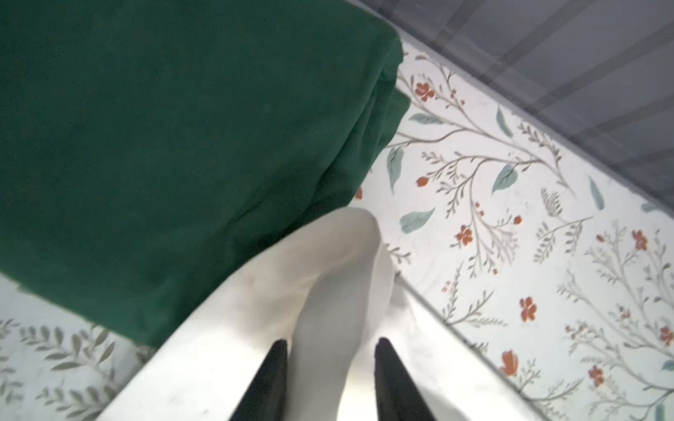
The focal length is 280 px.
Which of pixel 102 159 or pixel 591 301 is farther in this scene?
pixel 591 301

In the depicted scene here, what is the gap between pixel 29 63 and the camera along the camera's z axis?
0.364 ft

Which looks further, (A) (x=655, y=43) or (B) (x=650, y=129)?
(B) (x=650, y=129)

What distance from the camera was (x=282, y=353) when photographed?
0.088 metres

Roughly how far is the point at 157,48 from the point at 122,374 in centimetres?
15.1

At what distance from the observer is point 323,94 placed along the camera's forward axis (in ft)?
0.462

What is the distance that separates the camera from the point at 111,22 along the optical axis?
0.120m

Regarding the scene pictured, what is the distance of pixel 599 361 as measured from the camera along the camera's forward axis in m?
0.225

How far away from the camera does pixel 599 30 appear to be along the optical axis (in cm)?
19.7

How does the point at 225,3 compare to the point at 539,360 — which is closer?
the point at 225,3

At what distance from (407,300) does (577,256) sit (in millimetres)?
162

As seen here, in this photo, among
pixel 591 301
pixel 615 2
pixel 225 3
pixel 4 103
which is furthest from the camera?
pixel 591 301

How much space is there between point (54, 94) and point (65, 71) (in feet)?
0.034

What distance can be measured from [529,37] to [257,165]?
0.237 m

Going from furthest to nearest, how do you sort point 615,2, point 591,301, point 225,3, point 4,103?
point 591,301
point 615,2
point 225,3
point 4,103

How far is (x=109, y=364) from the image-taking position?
140 mm

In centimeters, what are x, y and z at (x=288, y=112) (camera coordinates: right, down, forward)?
(-2.5, -4.6, 13.7)

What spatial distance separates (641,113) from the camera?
0.236 metres

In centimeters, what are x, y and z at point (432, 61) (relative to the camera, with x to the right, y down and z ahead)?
(7.9, -11.6, 22.7)

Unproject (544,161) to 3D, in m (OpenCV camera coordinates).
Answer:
(0.180, -0.041, 0.244)

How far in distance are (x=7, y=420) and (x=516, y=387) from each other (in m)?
0.287

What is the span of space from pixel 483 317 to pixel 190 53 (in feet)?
0.778

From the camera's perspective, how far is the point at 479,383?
0.628 feet
